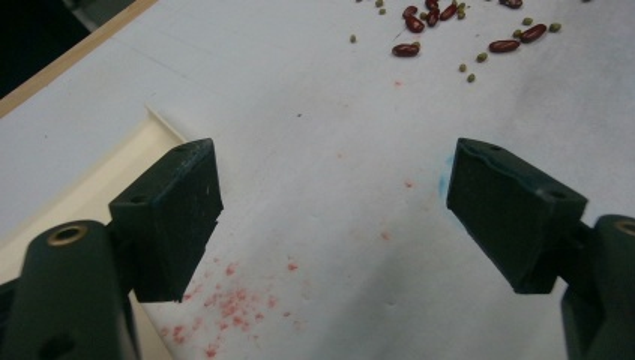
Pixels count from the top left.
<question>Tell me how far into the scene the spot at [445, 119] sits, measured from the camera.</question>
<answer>about 176 mm</answer>
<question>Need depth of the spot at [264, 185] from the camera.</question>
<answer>about 184 mm</answer>
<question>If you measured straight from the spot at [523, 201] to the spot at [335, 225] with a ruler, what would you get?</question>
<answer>about 93 mm</answer>
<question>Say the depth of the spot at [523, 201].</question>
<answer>about 78 mm</answer>
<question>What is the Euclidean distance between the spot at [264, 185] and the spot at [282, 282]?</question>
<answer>about 57 mm</answer>
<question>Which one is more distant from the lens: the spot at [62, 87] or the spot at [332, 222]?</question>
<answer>the spot at [62, 87]</answer>
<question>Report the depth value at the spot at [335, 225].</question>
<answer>about 160 mm</answer>
